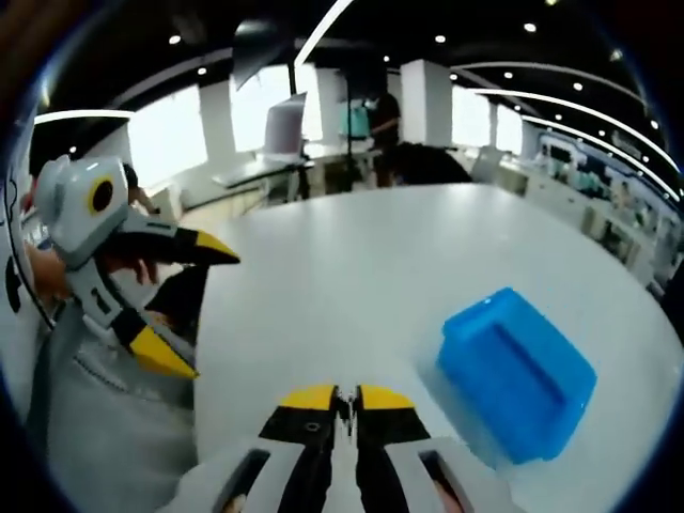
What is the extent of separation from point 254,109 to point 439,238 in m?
4.25

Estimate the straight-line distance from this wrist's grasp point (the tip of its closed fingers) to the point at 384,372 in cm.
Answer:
10.1

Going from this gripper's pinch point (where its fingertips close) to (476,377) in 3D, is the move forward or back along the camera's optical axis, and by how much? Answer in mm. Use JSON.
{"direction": "forward", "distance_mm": 34}

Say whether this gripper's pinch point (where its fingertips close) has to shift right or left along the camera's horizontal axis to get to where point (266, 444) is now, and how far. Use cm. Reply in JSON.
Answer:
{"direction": "left", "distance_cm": 2.7}

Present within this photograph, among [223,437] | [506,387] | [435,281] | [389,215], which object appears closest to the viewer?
[223,437]

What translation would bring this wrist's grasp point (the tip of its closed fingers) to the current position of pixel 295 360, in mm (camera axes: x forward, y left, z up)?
(102, 57, -32)

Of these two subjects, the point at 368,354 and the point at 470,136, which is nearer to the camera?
the point at 368,354

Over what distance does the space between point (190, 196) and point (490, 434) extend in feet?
15.91

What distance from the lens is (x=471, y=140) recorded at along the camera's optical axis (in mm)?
3738

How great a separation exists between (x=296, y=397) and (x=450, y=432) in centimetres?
16.0

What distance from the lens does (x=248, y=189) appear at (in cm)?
368.9

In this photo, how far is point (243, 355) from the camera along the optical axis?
0.760ft

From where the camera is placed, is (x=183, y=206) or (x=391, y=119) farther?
(x=183, y=206)

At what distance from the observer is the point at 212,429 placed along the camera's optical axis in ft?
0.50

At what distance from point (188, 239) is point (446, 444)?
0.729 ft

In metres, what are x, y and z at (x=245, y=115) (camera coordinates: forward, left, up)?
(3.036, 1.767, 2.806)

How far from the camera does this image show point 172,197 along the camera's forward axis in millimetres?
2978

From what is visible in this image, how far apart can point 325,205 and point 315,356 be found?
479mm

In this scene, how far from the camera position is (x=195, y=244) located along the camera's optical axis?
0.17 m

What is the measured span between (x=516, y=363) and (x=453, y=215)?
448 mm

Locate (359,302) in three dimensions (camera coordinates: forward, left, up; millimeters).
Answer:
(298, -20, -39)

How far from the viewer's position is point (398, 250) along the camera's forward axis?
0.40m

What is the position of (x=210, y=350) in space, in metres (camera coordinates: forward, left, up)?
(0.234, 0.166, -0.095)

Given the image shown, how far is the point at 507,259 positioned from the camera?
36.7 centimetres

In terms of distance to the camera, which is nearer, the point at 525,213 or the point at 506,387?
the point at 506,387

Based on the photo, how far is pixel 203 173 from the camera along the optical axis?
3.35 metres

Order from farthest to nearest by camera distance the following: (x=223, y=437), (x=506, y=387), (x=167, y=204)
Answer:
1. (x=167, y=204)
2. (x=506, y=387)
3. (x=223, y=437)
